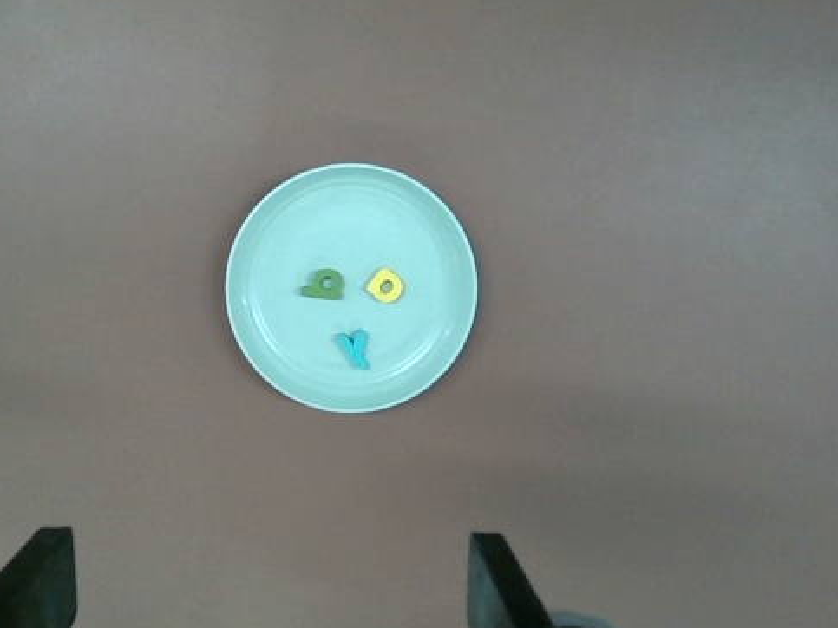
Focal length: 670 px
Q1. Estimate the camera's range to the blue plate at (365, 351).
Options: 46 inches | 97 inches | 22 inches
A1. 22 inches

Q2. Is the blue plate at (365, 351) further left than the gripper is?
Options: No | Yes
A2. No

